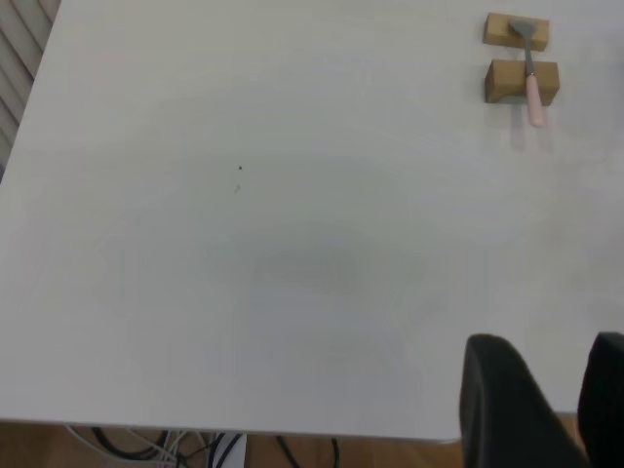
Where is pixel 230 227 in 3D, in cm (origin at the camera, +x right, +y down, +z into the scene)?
(-7.8, -1.2, 53.0)

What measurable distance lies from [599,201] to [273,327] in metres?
0.308

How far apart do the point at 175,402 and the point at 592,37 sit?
53.7cm

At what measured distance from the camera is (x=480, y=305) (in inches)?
19.45

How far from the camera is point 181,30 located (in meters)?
0.632

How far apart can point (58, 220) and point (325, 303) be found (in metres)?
0.249

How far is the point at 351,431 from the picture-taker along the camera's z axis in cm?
45.3

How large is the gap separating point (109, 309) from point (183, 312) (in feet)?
0.202

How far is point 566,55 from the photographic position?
0.609 m

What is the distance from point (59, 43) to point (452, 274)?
46.5 centimetres

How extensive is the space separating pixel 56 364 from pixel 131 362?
0.059 metres

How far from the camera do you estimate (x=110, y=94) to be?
0.597 metres

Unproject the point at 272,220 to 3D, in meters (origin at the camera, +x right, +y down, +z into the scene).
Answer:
(-0.041, -0.018, 0.532)

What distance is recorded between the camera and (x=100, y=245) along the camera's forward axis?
525 mm

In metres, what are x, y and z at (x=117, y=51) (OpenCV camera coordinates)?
(-0.207, -0.196, 0.622)

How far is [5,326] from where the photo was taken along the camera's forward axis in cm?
49.3

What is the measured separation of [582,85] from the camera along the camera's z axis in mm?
592

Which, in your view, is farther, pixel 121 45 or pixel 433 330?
pixel 121 45

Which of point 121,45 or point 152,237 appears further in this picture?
point 121,45

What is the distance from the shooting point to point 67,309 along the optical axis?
0.499 metres
